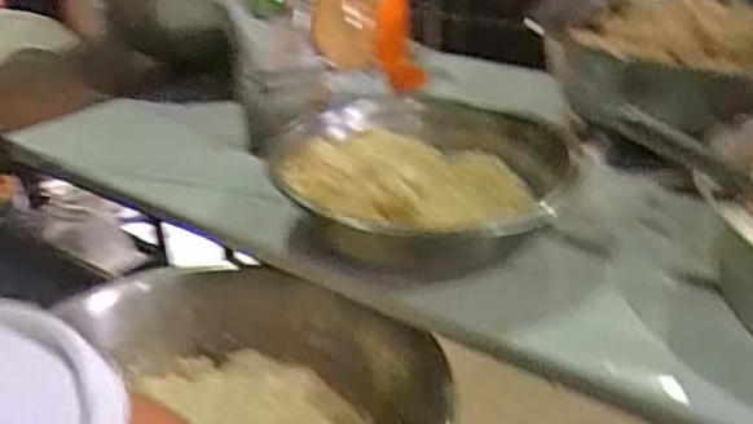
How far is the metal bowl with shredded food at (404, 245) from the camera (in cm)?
63.6
